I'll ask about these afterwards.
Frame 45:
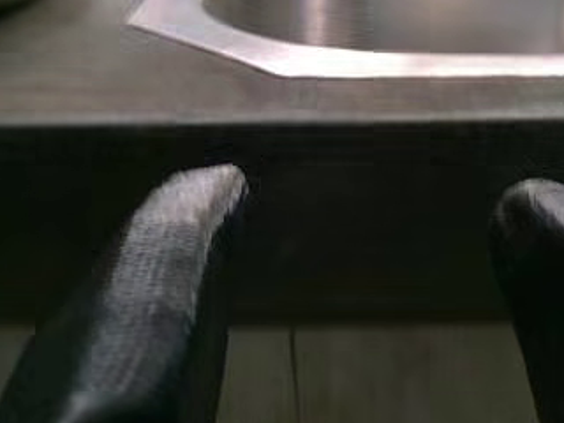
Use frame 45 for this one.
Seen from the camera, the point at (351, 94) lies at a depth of 0.23 meters.
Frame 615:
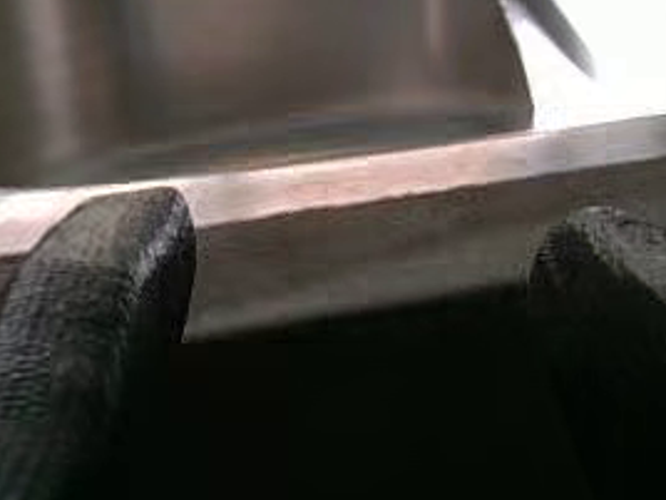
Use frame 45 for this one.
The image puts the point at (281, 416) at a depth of 0.31 meters.
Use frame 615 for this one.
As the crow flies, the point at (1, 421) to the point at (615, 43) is 0.60 meters.
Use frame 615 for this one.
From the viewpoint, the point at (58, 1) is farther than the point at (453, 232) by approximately 0.39 meters.
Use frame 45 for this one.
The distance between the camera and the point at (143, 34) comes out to 0.30 meters.
